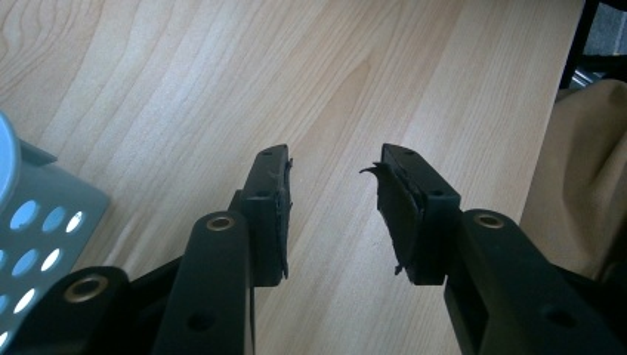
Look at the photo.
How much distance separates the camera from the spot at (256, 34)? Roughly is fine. About 18 cm.
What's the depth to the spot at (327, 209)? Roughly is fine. About 17 cm.
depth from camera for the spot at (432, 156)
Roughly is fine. About 18 cm.
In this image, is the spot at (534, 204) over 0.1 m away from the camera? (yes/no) Yes.
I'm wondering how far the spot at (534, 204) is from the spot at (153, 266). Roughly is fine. About 22 cm.
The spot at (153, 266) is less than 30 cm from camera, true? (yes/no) Yes.
